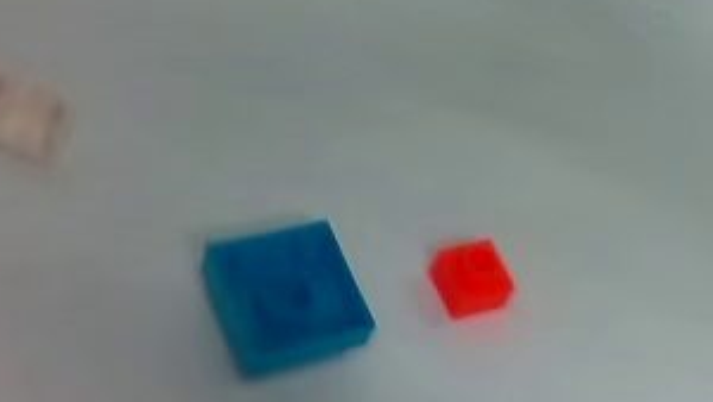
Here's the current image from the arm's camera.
The blue block at 284,293 has a width of 3 cm.
In this image, the depth of the small red block at 469,274 is roughly 36 cm.
The vector from the small red block at 469,274 to the blue block at 284,293 has a length of 5 cm.
The small red block at 469,274 has a width of 2 cm.
